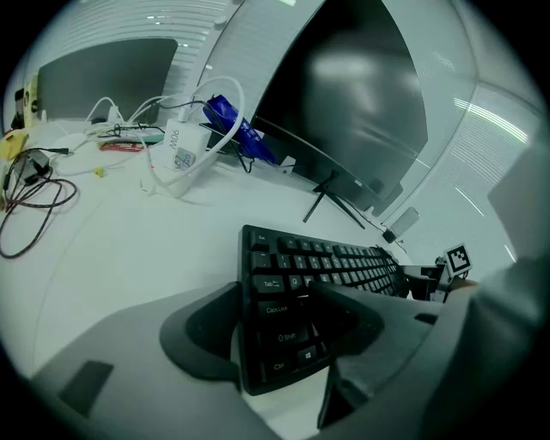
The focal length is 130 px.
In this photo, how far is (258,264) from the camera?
0.10 metres

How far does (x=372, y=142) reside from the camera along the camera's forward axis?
0.22 metres

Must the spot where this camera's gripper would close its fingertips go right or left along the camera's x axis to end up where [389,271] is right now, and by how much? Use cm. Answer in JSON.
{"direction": "right", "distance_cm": 18.7}

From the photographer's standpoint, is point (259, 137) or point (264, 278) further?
point (259, 137)

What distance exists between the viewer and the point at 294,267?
0.363 ft

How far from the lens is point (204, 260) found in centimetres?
11.3

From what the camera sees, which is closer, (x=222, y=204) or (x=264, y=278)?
(x=264, y=278)

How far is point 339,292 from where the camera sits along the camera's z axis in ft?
0.25

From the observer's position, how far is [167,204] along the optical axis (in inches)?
5.08

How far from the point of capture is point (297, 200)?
30.2 cm

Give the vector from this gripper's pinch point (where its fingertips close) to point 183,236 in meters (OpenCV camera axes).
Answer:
(-0.102, -0.036, 0.007)

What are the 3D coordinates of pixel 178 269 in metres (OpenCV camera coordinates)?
(-0.085, 0.044, 0.095)

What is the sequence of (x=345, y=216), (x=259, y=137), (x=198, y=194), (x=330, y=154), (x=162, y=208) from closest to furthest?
(x=162, y=208)
(x=198, y=194)
(x=330, y=154)
(x=259, y=137)
(x=345, y=216)

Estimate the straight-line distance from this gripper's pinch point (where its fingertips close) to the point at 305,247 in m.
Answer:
0.04

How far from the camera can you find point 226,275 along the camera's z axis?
0.376 feet

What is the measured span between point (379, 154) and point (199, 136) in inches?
14.87

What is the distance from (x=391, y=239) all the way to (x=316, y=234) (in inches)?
20.77

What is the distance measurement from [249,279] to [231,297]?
2.0cm

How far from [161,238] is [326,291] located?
153 mm

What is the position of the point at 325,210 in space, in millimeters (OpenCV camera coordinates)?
(140, -27, 346)

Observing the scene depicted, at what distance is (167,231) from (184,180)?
6.4 cm

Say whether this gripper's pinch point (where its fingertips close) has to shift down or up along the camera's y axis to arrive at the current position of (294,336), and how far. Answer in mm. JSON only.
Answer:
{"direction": "down", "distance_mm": 42}

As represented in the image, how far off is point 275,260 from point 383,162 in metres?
0.40

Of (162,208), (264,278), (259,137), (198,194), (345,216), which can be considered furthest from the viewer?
(345,216)

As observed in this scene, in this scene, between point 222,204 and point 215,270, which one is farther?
point 222,204

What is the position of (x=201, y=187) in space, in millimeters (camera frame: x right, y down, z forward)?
(-110, -48, 177)

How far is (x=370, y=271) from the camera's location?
0.15m
